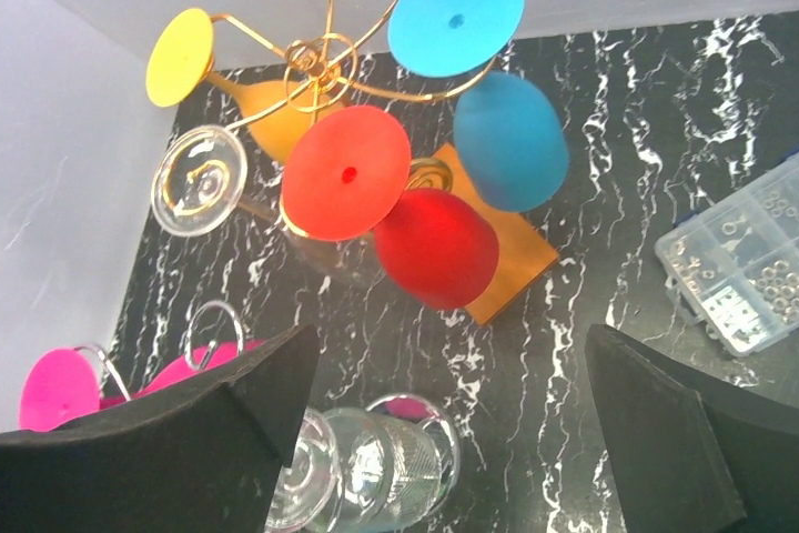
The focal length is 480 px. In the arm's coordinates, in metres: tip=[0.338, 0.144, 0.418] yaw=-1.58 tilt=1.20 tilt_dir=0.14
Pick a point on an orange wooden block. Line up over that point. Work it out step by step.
Orange wooden block: pixel (526, 252)
Going straight down, the gripper lands at: (586, 391)
Error right in the image ≈ -0.050 m
Error up in the image ≈ 0.155 m
Image right, in the arm's axes = (cos(yaw), sin(yaw)) = (cos(-1.58), sin(-1.58)) = (-0.009, -1.000)
Image up, in the arm's axes = (-sin(yaw), cos(yaw)) = (1.000, -0.009)
Move = error right * image right + error up * image up = -0.050 * (-0.009, -1.000) + 0.155 * (1.000, -0.009) = (0.155, 0.049) m
Goal = tip + move = (0.338, 0.144) + (0.155, 0.049) = (0.493, 0.193) m
Length of the move = sqrt(0.155^2 + 0.049^2) = 0.163 m
Lined up before moving (within 0.02 m)? 0.163 >= 0.02, so no
